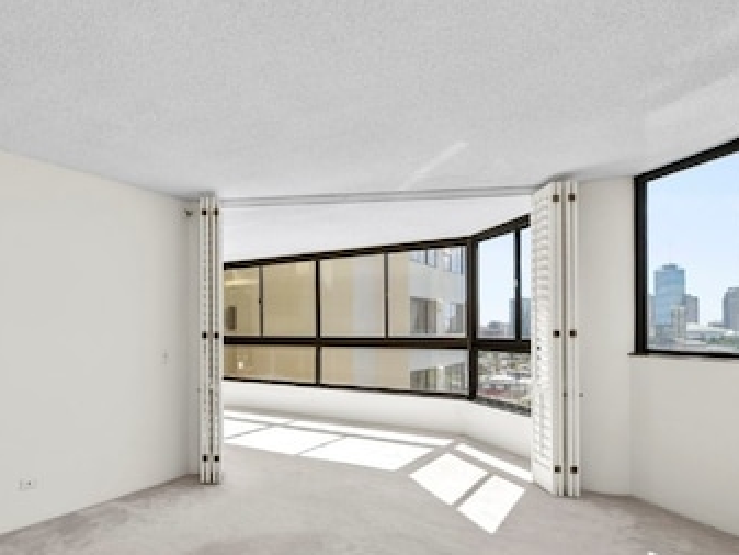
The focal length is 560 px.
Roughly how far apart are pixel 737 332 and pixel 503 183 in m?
1.70

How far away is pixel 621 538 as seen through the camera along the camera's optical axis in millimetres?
3348

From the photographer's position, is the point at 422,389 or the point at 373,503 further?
the point at 422,389

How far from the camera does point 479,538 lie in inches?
127

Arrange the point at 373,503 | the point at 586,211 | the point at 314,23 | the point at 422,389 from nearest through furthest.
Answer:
the point at 314,23 < the point at 373,503 < the point at 586,211 < the point at 422,389

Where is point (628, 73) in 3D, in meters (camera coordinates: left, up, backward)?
(-1.04, 0.83, -2.65)

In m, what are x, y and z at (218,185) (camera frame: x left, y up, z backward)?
(1.15, 0.67, -4.05)

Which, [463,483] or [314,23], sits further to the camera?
[463,483]

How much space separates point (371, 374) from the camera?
6959 mm

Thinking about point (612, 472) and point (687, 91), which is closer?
point (687, 91)

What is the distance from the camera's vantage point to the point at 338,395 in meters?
6.97

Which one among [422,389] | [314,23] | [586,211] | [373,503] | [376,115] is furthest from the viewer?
[422,389]

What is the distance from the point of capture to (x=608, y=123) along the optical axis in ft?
10.7

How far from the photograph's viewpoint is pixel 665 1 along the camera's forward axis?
209 centimetres

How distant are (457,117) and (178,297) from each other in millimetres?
2605

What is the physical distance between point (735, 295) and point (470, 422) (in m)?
2.95

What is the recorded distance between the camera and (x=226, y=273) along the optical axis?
8222 mm

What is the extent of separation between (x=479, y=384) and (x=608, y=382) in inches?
75.8

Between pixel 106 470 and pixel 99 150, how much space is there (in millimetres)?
2186

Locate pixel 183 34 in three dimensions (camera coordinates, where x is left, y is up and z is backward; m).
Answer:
(0.69, 0.88, -2.02)

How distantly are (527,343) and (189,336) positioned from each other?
304cm

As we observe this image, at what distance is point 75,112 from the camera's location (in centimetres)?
263

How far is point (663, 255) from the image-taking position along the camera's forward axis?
13.8 ft
